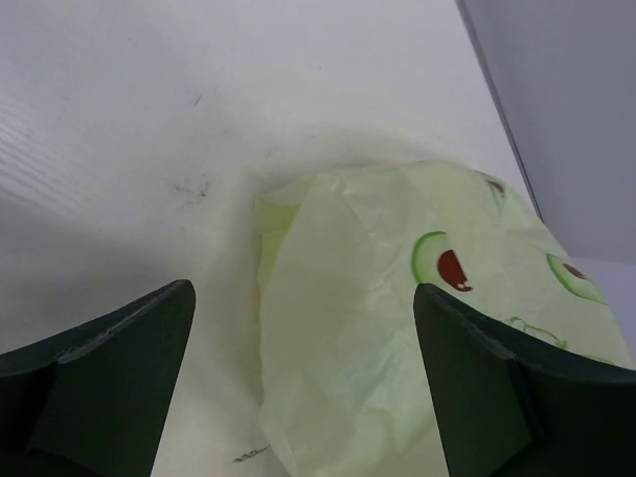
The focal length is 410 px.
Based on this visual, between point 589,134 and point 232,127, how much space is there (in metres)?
0.512

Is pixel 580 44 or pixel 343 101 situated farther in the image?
pixel 580 44

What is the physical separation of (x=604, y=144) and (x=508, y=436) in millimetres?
592

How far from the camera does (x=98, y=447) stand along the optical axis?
3.40 inches

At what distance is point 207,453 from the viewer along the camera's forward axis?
0.730 ft

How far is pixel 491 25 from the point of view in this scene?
0.433 metres

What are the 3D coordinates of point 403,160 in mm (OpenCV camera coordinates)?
(72, -65, 343)

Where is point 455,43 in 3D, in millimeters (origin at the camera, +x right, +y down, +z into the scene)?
(134, -189, 396)

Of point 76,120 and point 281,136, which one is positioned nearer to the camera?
point 76,120

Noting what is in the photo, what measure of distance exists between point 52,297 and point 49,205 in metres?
0.036

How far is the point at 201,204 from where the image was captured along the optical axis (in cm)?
20.5

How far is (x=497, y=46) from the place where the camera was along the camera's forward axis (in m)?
0.454

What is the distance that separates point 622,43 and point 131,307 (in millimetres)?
494

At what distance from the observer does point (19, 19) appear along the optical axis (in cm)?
14.4

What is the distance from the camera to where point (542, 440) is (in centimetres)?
6.5

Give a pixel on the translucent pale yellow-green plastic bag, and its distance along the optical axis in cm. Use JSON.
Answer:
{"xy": [355, 332], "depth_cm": 19.2}

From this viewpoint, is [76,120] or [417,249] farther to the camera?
[417,249]

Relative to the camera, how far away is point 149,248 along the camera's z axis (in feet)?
0.614
